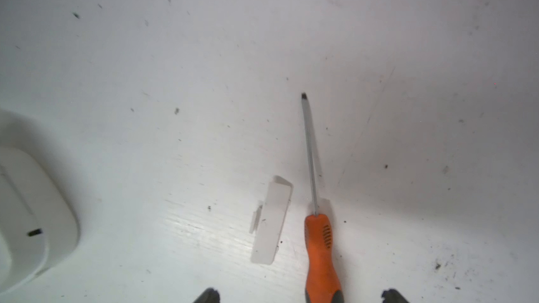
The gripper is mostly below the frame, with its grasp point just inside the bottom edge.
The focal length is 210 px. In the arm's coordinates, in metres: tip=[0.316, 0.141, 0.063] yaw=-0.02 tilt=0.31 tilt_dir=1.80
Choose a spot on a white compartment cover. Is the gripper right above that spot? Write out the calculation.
White compartment cover: pixel (272, 221)
Spot straight below the gripper: (303, 248)
Gap right in the picture ≈ -0.023 m
Gap up in the picture ≈ 0.013 m
Picture right, in the arm's axes = (cos(yaw), sin(yaw)) = (cos(-0.02), sin(-0.02)) = (1.000, -0.020)
Picture up, in the arm's axes = (-sin(yaw), cos(yaw)) = (0.020, 1.000)
Move = gap right * picture right + gap up * picture up = -0.023 * (1.000, -0.020) + 0.013 * (0.020, 1.000) = (-0.023, 0.013) m
New position = tip + move = (0.316, 0.141) + (-0.023, 0.013) = (0.293, 0.154) m
Distance to move = sqrt((-0.023)^2 + 0.013^2) = 0.026 m
Lined up (within 0.02 m)? 0.026 >= 0.02, so no
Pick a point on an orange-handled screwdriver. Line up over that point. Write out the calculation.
Orange-handled screwdriver: pixel (323, 277)
Spot straight below the gripper: (303, 248)
Gap right in the picture ≈ 0.013 m
Gap up in the picture ≈ -0.014 m
Picture right, in the arm's axes = (cos(yaw), sin(yaw)) = (cos(-0.02), sin(-0.02)) = (1.000, -0.020)
Picture up, in the arm's axes = (-sin(yaw), cos(yaw)) = (0.020, 1.000)
Move = gap right * picture right + gap up * picture up = 0.013 * (1.000, -0.020) + (-0.014) * (0.020, 1.000) = (0.013, -0.014) m
New position = tip + move = (0.316, 0.141) + (0.013, -0.014) = (0.329, 0.127) m
Distance to move = sqrt(0.013^2 + (-0.014)^2) = 0.019 m
Already lined up (within 0.02 m)? 0.019 < 0.02, so yes
